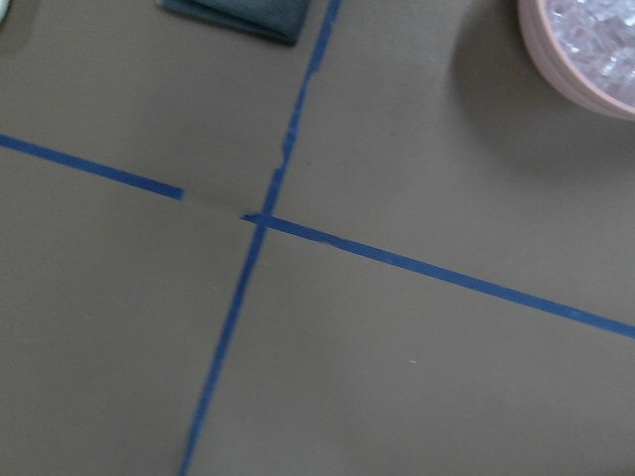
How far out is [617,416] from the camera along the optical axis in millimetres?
395

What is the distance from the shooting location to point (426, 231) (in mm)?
387

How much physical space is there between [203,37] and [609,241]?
15.00 inches

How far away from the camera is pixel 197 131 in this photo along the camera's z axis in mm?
384

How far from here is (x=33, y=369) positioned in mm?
396

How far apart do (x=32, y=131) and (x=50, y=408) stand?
23.9 centimetres

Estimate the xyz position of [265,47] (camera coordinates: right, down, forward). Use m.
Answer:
(-0.044, -0.157, 0.380)

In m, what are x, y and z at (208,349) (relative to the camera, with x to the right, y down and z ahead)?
(-0.094, 0.097, 0.393)

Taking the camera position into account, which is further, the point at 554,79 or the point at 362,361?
the point at 362,361

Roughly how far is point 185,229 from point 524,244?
0.29 m

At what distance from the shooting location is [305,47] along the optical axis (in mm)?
380

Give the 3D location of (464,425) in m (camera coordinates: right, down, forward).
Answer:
(0.126, 0.164, 0.396)

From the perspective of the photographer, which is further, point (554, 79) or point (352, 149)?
point (352, 149)

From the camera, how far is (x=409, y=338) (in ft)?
1.29

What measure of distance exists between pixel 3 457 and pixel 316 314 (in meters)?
0.30

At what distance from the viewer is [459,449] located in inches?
15.62

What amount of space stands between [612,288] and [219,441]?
1.186ft

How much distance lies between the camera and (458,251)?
38.8 cm

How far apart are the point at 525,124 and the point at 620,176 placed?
9.2 cm

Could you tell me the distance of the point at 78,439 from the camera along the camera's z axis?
0.40 meters

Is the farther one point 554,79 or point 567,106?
point 567,106
